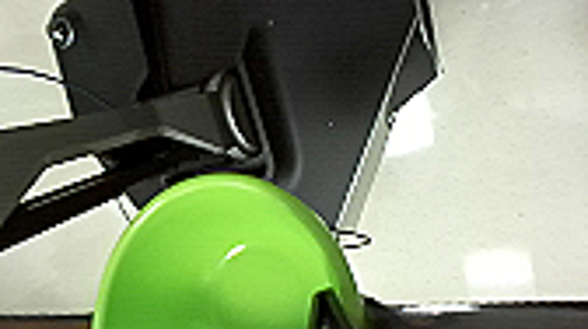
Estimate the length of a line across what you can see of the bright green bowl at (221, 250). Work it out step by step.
True size ≈ 12.4 cm
Edge pixels: (113, 250), (341, 250)
Apparent size = 341 − 113 = 228 px
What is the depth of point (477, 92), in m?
0.644
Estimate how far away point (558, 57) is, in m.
0.588
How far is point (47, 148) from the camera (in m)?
0.232
